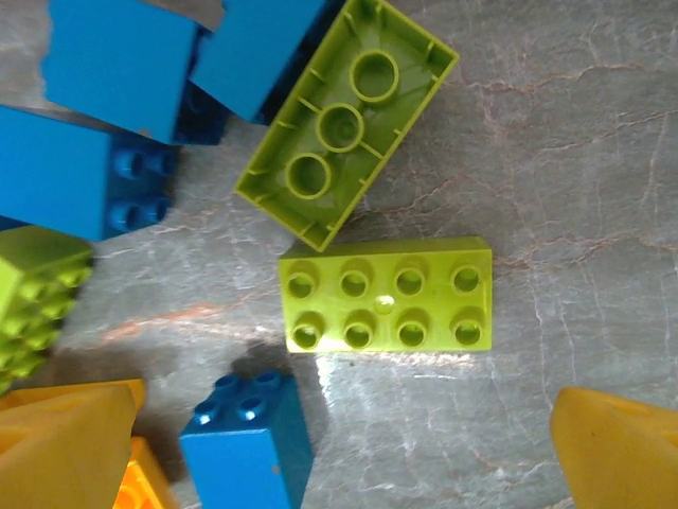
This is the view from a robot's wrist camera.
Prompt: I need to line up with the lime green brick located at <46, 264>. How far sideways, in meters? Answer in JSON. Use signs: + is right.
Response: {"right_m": -0.098}

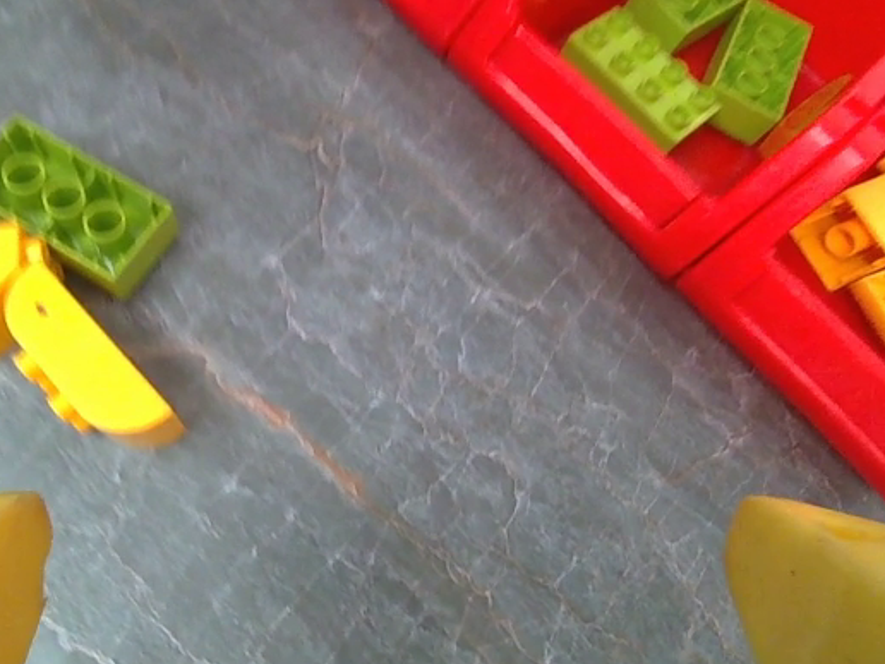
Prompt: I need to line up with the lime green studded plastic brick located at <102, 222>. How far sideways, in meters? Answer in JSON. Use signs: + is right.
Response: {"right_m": -0.096}

